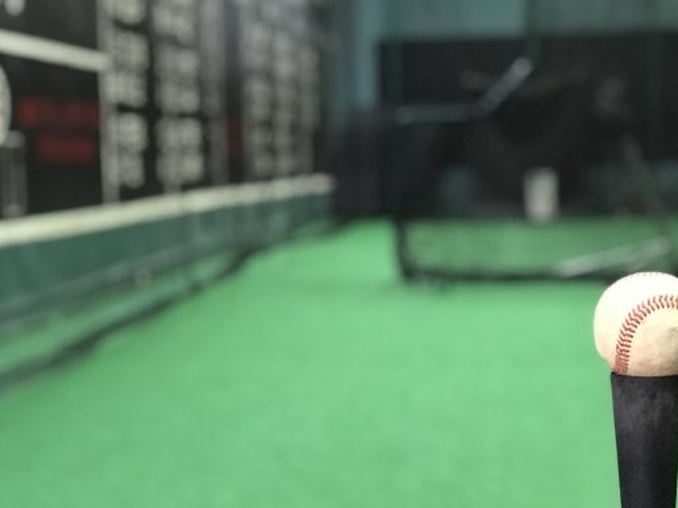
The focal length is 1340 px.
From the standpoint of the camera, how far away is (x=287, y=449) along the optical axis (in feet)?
9.38

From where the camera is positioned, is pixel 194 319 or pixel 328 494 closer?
pixel 328 494

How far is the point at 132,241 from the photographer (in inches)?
239

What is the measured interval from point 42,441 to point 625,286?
213cm

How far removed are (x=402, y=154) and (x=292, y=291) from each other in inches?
234

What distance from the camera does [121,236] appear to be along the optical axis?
589 cm

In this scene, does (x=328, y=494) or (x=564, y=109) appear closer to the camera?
(x=328, y=494)

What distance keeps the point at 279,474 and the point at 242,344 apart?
1820 millimetres

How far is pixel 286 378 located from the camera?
3.77 metres

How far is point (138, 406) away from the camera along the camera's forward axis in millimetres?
3375

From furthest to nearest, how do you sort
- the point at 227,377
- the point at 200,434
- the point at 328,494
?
the point at 227,377
the point at 200,434
the point at 328,494

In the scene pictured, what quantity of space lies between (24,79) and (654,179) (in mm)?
5993

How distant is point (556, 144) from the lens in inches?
358

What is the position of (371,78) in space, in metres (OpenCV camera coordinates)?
(0.32, -1.70, 12.93)

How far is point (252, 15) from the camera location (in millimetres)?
8636

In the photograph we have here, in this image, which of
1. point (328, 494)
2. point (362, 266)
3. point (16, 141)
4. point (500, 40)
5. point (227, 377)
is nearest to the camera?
point (328, 494)

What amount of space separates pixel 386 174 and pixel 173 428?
933cm

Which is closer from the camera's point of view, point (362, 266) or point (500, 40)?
point (362, 266)

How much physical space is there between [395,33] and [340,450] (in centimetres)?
921

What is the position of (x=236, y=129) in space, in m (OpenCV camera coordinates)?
(-0.62, -0.75, 8.07)

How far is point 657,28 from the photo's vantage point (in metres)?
8.21

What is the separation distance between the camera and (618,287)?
108 centimetres

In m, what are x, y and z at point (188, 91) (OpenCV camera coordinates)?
(-0.79, -0.85, 6.98)
